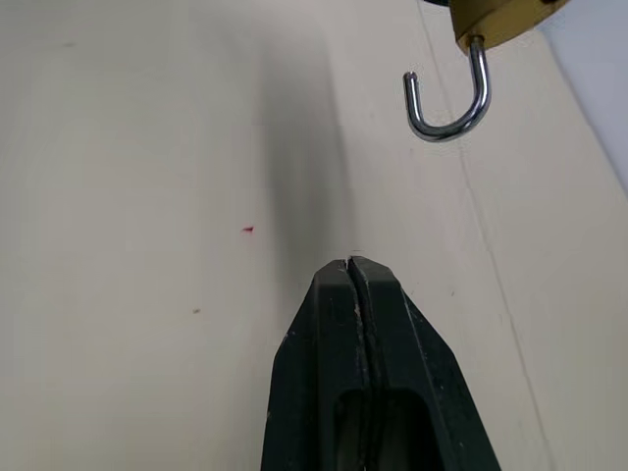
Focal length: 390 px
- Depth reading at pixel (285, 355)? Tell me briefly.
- Pixel (285, 355) is at a depth of 2.6 inches.
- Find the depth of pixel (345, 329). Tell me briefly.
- The z-distance from the camera to pixel (345, 329) is 2.6 inches.
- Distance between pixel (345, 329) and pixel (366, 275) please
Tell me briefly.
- In the real scene, pixel (345, 329) and pixel (366, 275) are separated by 0.5 inches, point to point.
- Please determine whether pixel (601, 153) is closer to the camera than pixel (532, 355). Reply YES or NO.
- NO
